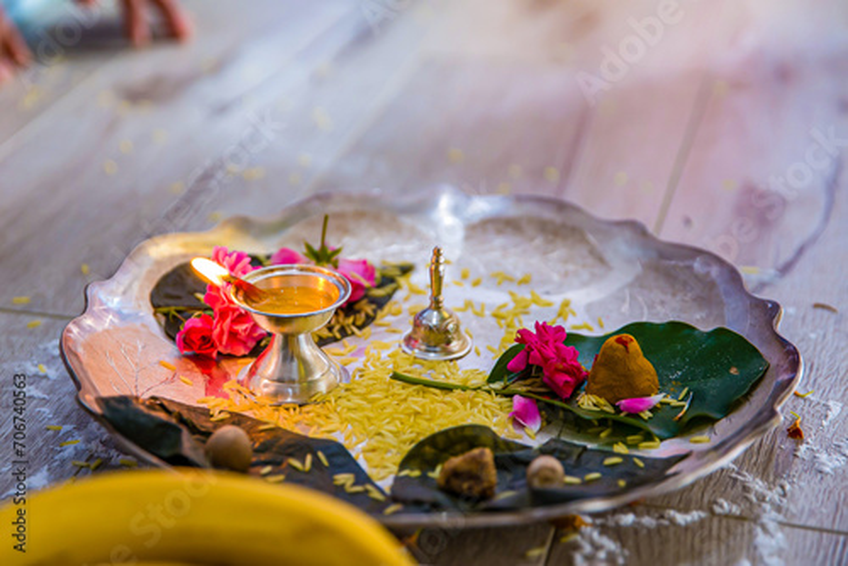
Looking through the camera, the red flower at pixel (550, 358) is about 0.623 metres away.
In camera coordinates, the surface at (764, 463) has a depth of 0.612 metres.
The estimated depth of the surface at (316, 424) from the camera is 0.608 metres.
